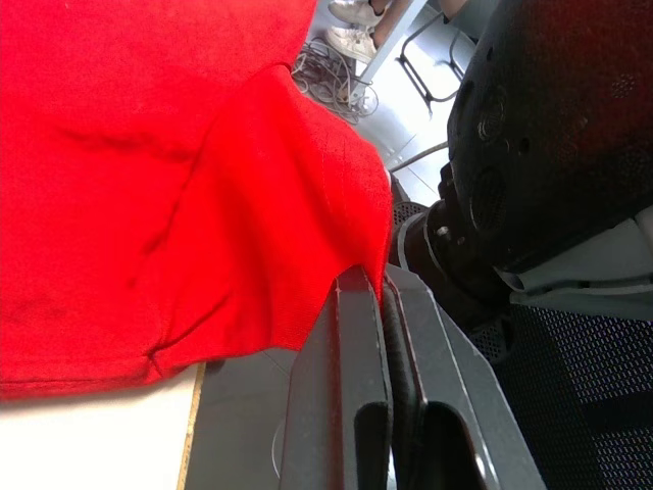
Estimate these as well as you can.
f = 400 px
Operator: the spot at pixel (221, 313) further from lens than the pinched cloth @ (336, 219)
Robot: Yes
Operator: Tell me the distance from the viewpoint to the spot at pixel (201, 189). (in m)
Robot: Depth: 0.16 metres.
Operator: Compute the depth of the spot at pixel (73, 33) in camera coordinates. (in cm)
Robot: I'd estimate 17 centimetres.
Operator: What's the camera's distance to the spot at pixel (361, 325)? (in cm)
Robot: Maybe 7 centimetres.
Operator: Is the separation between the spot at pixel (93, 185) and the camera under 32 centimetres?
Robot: Yes
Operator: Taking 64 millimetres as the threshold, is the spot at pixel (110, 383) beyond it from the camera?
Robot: Yes
